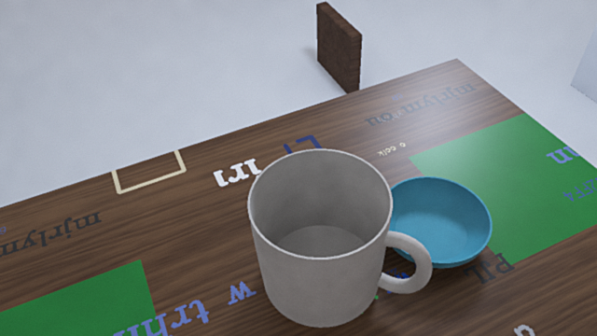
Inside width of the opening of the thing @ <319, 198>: 9 centimeters
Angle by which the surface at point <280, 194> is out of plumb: 1 deg
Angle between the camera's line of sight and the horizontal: 46 deg
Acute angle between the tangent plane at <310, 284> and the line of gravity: 1 deg
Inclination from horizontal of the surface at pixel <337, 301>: 88 deg
